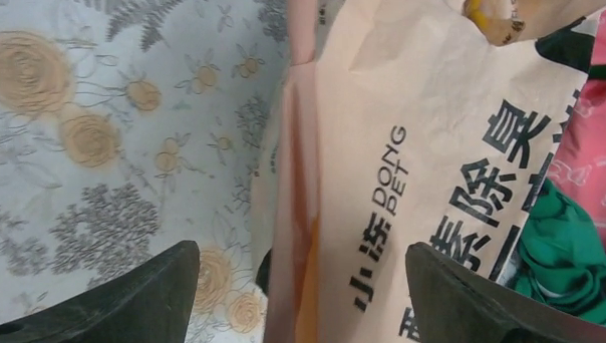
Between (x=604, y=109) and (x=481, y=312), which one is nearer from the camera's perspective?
(x=481, y=312)

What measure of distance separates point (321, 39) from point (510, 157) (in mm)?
88

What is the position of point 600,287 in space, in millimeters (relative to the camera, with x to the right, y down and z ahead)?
(387, 151, 549)

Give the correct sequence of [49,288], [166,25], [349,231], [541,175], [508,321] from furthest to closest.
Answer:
[166,25] > [49,288] > [541,175] > [349,231] > [508,321]

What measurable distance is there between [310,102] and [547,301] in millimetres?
574

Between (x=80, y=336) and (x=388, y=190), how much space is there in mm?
107

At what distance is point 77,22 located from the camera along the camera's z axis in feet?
0.74

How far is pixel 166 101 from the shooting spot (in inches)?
10.12

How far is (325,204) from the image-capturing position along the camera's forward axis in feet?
0.44

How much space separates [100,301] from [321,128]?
0.08 m

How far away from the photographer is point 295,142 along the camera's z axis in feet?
0.42

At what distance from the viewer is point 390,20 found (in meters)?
0.16

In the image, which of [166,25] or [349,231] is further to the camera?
[166,25]

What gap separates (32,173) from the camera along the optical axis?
0.685 ft

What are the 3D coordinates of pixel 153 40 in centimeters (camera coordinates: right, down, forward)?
(-8.6, -7.5, 25.3)

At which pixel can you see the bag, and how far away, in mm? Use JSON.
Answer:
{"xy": [396, 164], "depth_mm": 155}

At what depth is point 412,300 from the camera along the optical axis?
0.461 feet

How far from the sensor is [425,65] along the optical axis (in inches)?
6.31
